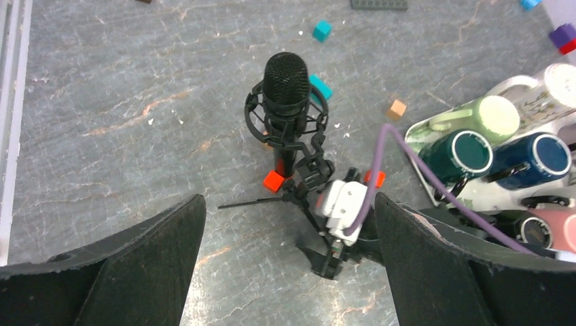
Query: Could a small rightward step, from the camera's view, help line the gripper up with the dark green mug?
Result: Yes.
Query: Does the wooden block at [394, 113] lie within pixel columns width / 2 to width?
Result: Yes.
